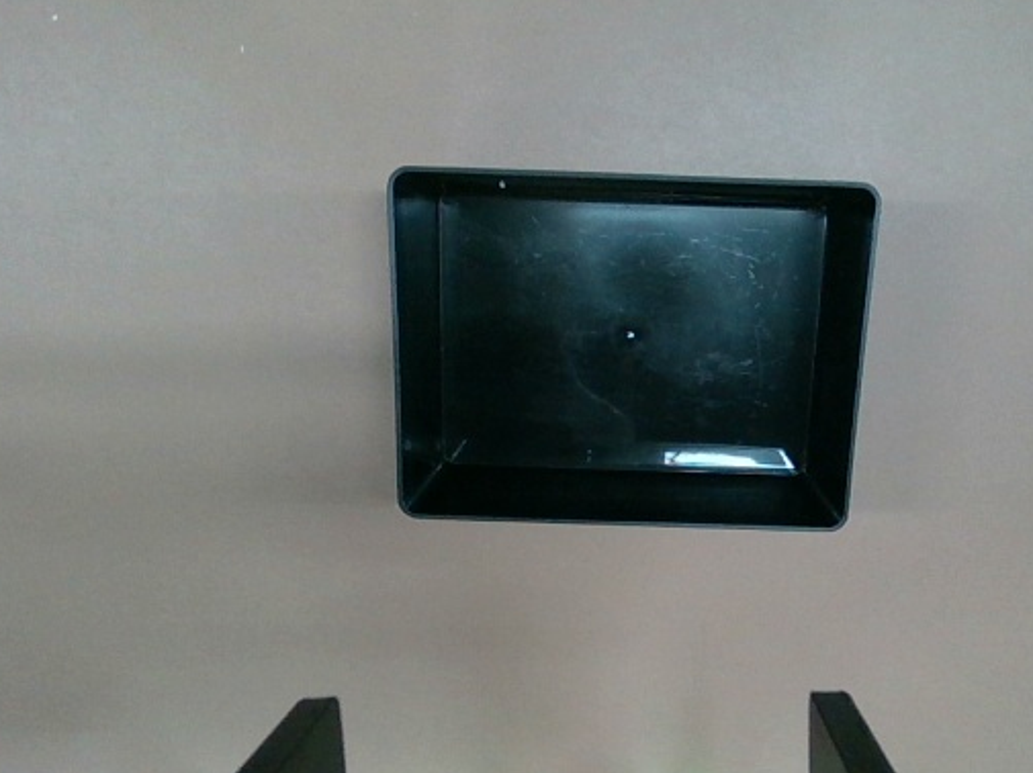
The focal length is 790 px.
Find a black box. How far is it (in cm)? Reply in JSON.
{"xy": [631, 350], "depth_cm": 63.8}
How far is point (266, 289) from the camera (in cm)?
62.8
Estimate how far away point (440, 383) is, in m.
0.64
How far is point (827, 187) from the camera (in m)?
0.52
